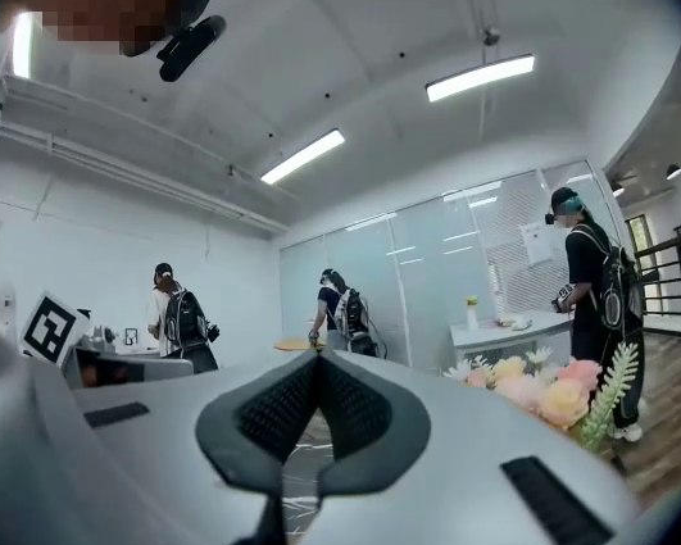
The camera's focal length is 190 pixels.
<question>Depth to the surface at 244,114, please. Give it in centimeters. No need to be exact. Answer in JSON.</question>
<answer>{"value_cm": 205}</answer>
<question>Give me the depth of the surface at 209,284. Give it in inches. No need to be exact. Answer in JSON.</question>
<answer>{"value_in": 104}</answer>
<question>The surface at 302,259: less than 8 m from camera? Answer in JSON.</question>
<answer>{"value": true}</answer>
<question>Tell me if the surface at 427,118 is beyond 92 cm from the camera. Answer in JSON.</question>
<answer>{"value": true}</answer>
